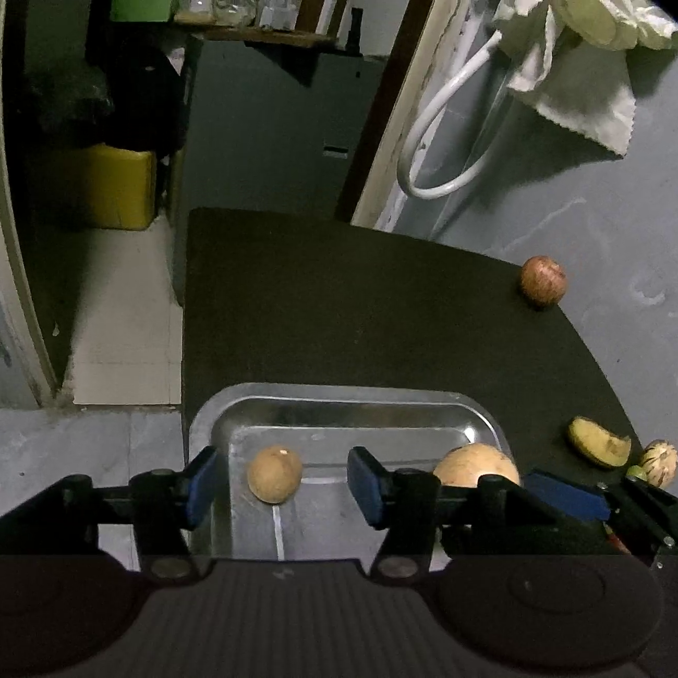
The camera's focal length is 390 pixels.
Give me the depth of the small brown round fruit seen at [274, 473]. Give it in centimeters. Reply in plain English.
17.7 cm, roughly.

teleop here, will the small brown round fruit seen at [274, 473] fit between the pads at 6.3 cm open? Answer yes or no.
yes

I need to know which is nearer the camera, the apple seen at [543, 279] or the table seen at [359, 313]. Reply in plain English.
Going with the table.

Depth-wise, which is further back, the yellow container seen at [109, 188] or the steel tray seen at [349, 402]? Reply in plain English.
My answer is the yellow container.

